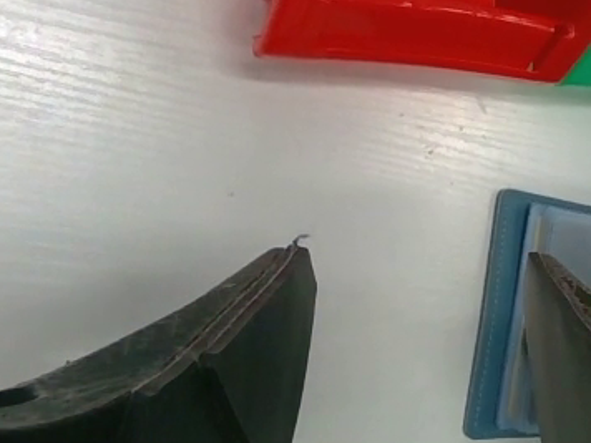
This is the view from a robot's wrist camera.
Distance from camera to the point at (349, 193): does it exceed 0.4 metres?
no
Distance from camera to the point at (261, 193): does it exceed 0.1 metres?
yes
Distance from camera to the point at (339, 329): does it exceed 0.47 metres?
no
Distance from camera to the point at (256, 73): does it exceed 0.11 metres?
yes
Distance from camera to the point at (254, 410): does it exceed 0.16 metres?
no
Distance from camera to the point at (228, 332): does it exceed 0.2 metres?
no
